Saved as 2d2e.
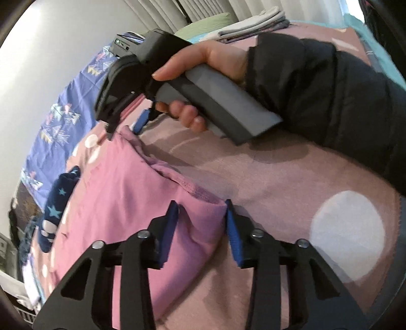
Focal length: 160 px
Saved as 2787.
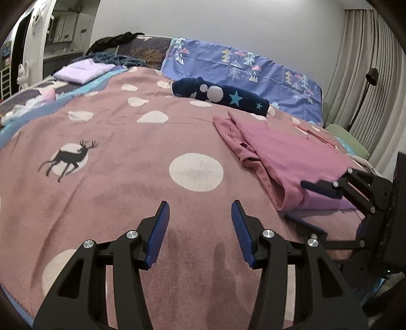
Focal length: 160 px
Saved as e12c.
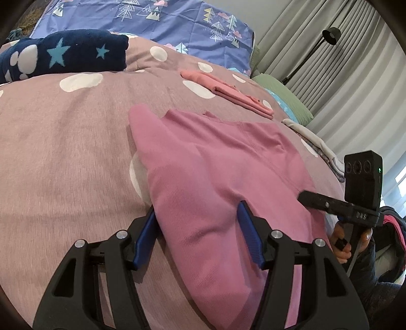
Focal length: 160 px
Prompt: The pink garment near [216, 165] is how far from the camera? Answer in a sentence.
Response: The z-distance from the camera to the pink garment near [216, 165] is 13.3 centimetres.

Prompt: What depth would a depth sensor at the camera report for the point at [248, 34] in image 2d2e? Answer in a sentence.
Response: Looking through the camera, the point at [248, 34] in image 2d2e is about 24.1 centimetres away.

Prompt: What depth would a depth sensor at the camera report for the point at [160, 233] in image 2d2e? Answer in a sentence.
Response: Relative to the camera, the point at [160, 233] in image 2d2e sits at a depth of 8.1 centimetres.

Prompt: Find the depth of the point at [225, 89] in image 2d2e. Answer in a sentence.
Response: In camera coordinates, the point at [225, 89] in image 2d2e has a depth of 10.6 centimetres.

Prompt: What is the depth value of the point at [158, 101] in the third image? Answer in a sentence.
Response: The point at [158, 101] in the third image has a depth from the camera of 18.0 centimetres.

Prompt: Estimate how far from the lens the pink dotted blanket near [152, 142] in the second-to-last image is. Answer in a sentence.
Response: The scene depth at the pink dotted blanket near [152, 142] in the second-to-last image is 22.8 centimetres.

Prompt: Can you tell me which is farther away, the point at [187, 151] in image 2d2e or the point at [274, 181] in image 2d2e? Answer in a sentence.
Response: As for the point at [187, 151] in image 2d2e and the point at [274, 181] in image 2d2e, the farther away is the point at [187, 151] in image 2d2e.

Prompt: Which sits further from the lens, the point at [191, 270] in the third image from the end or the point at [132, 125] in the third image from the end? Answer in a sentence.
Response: Between the point at [191, 270] in the third image from the end and the point at [132, 125] in the third image from the end, the one that lies farther from the camera is the point at [132, 125] in the third image from the end.

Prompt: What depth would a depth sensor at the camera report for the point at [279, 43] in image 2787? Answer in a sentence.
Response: Looking through the camera, the point at [279, 43] in image 2787 is about 102.8 centimetres away.

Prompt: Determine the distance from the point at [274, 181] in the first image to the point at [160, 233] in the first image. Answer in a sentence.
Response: A straight line from the point at [274, 181] in the first image to the point at [160, 233] in the first image would be 8.7 centimetres long.

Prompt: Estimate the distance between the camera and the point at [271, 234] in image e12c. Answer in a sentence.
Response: The point at [271, 234] in image e12c lies at roughly 7.3 centimetres from the camera.

